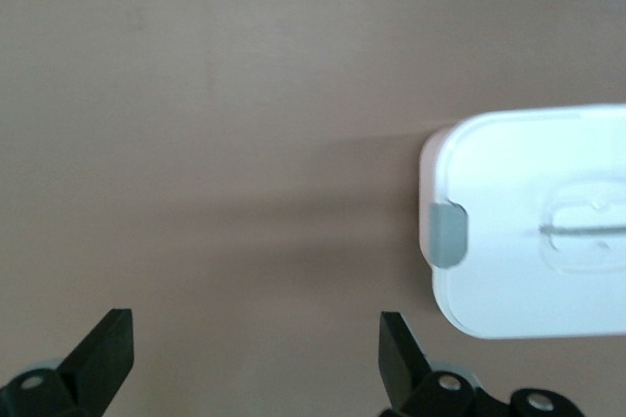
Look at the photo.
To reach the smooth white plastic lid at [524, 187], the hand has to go right.
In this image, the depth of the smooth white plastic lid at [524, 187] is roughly 412 millimetres.
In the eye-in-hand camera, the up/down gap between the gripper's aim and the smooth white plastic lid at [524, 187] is 16 millimetres up.
